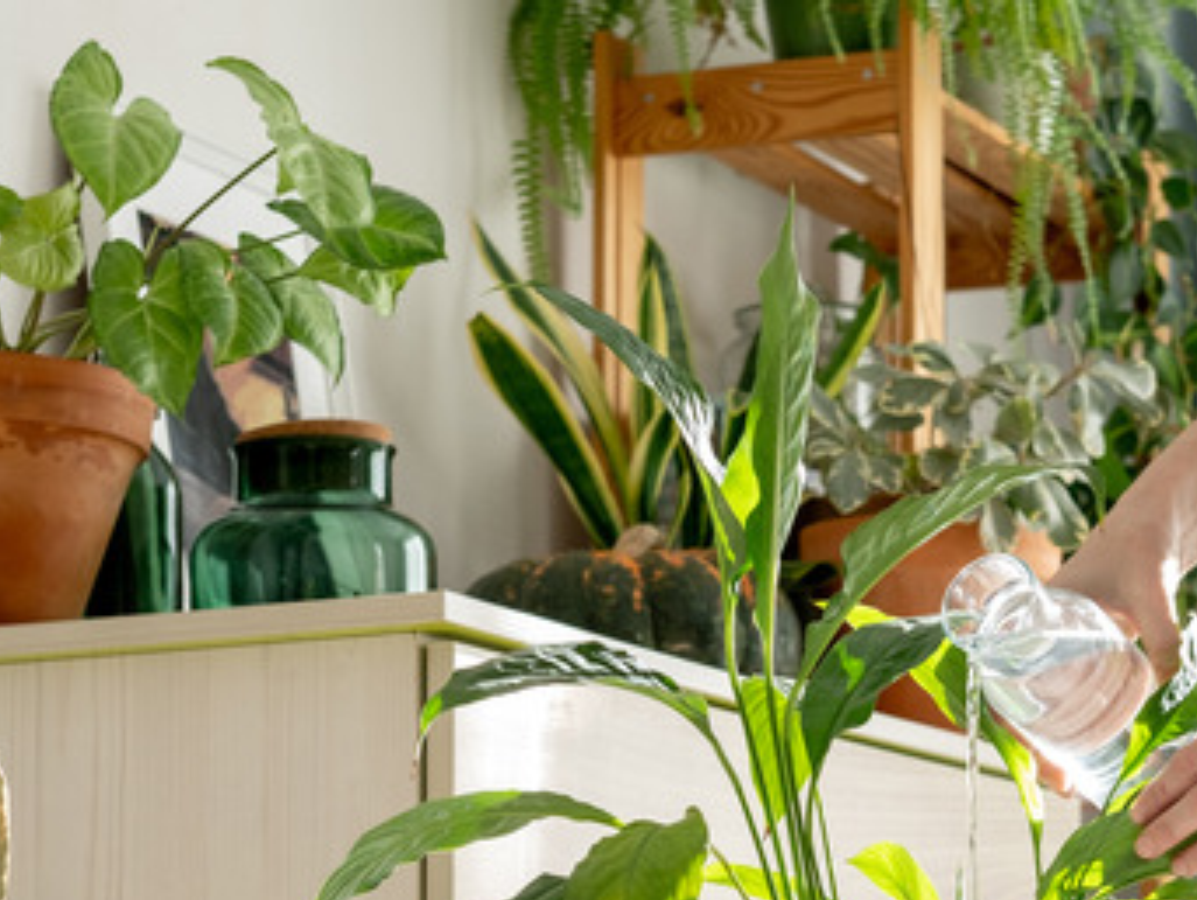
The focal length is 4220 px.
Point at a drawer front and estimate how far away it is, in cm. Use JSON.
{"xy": [691, 775], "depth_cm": 282.1}
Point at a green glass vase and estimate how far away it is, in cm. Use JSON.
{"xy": [309, 520], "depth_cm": 281.3}
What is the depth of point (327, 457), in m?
2.835
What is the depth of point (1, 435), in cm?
272.5
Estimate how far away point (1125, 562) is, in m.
2.314
